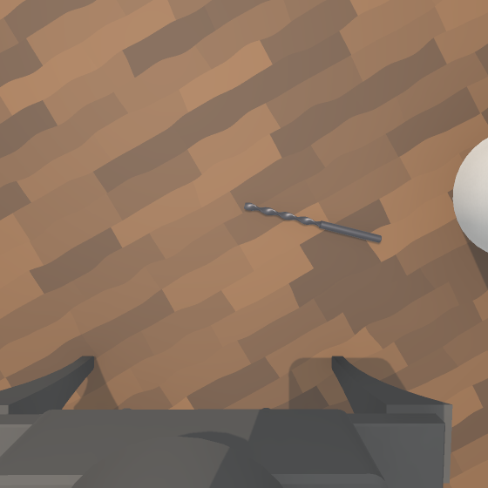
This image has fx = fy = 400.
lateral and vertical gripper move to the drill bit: right 2 inches, then up 2 inches
